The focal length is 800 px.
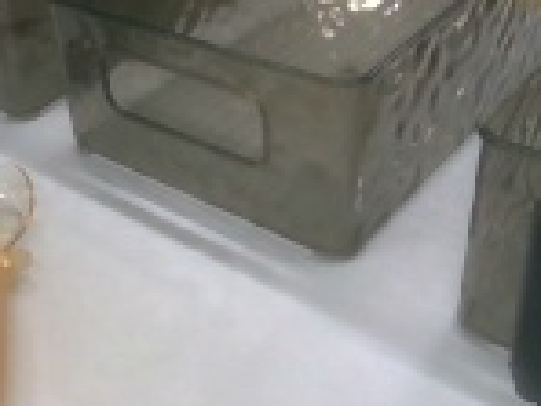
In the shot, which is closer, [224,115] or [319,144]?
[319,144]

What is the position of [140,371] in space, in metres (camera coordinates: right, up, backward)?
(-0.044, -0.056, -0.262)

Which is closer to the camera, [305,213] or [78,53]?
[305,213]

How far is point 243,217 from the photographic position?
0.322 metres

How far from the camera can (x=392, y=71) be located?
27.4 centimetres

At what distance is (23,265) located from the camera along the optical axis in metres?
0.301

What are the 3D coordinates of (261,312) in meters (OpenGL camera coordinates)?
(-0.004, -0.039, -0.283)

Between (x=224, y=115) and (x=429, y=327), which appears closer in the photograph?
(x=429, y=327)

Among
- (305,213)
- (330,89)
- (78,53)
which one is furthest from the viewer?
(78,53)

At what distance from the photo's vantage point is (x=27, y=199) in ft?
1.110

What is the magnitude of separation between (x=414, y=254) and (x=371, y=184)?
0.034m

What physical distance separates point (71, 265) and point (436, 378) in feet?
0.461

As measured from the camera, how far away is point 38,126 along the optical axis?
1.267 ft

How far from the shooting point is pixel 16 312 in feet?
0.927

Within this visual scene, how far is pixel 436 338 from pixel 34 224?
165 millimetres

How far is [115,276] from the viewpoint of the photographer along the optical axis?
29.9cm

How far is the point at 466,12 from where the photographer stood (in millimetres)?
312

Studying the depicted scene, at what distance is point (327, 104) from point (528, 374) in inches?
6.74

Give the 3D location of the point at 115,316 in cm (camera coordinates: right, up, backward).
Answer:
(-5.6, -4.1, -28.2)

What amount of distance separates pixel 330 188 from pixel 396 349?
0.194 ft

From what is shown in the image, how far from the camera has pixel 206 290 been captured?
0.292 metres

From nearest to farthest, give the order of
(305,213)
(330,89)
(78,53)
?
(330,89), (305,213), (78,53)

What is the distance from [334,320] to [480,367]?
4.9cm
